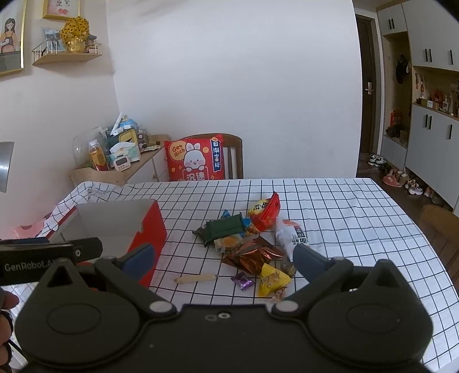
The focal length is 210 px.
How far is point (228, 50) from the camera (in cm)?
103.6
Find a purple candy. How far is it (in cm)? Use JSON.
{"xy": [241, 280], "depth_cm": 38.2}
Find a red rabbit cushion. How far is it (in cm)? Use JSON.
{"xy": [193, 159], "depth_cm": 123.9}
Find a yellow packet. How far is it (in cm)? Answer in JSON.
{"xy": [273, 279], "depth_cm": 34.7}
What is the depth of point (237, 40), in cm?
99.7
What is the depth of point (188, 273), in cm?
42.2
